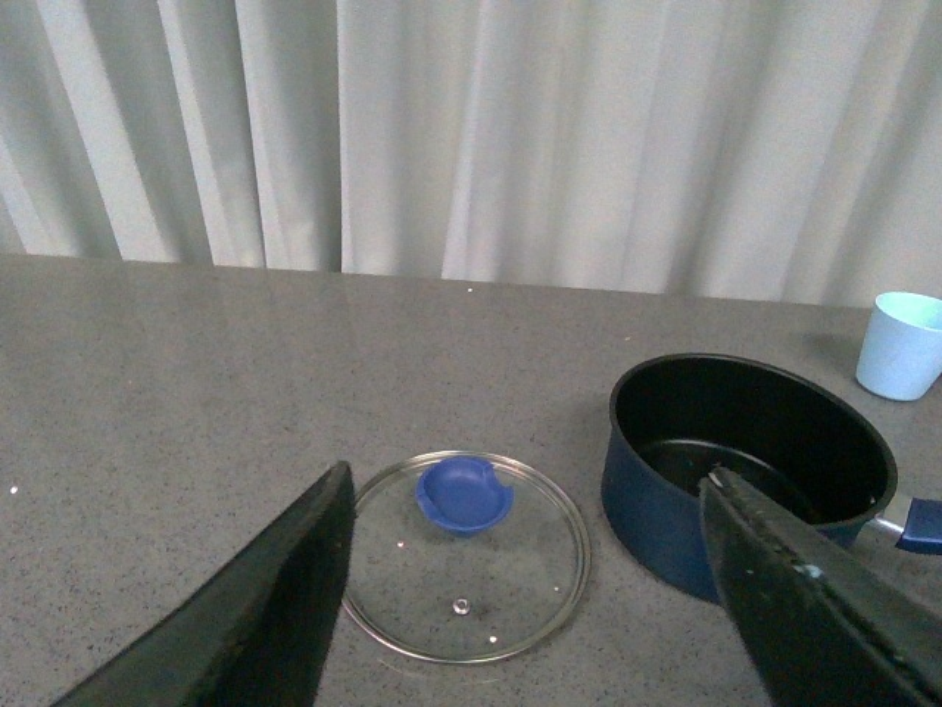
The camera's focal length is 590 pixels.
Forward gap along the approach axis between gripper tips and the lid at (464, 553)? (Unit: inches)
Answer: Roughly 7.6 in.
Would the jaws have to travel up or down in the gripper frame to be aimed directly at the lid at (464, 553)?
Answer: Go down.
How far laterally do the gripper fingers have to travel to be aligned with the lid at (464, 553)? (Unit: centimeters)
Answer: Close to 1.2 cm to the left.
